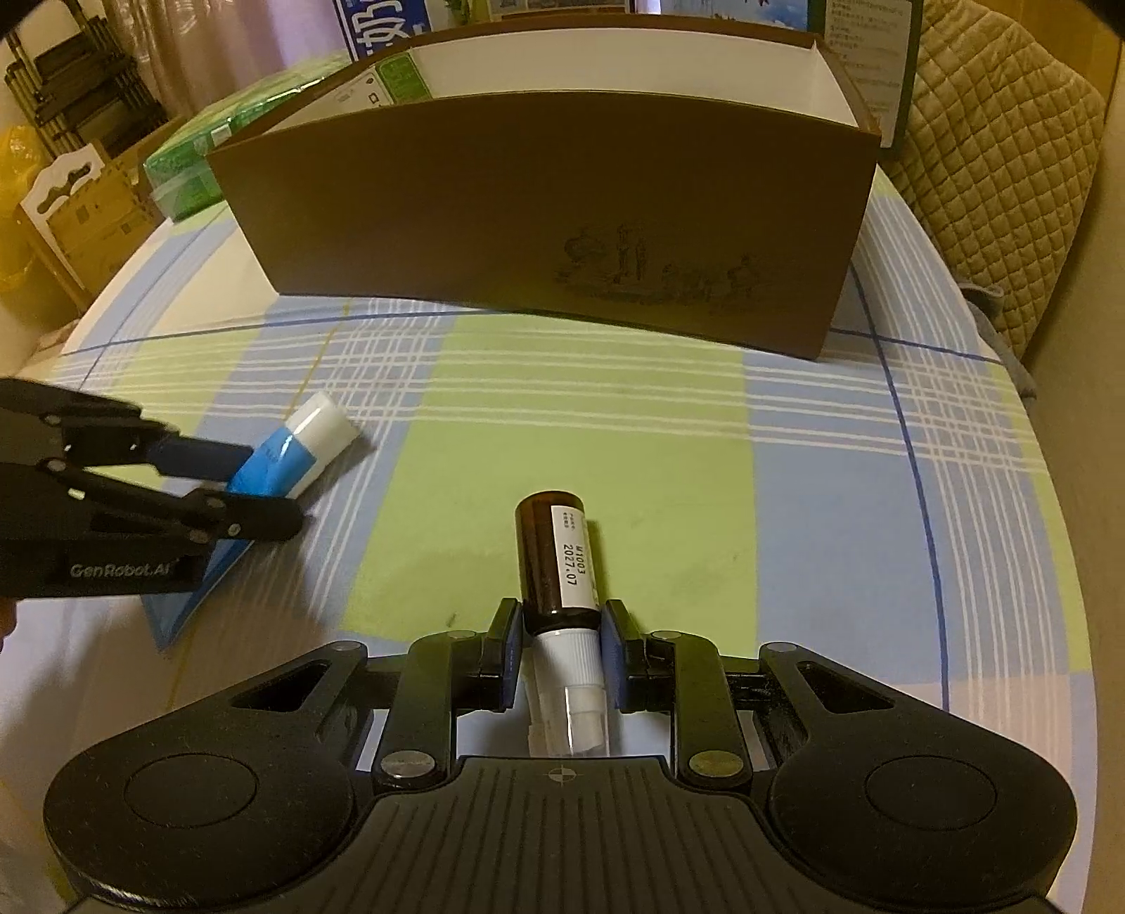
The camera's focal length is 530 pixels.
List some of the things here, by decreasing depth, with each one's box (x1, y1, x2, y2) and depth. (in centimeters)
1. green plastic package: [144, 51, 352, 221]; 40.9 cm
2. brown cardboard box: [209, 15, 880, 357]; 16.8 cm

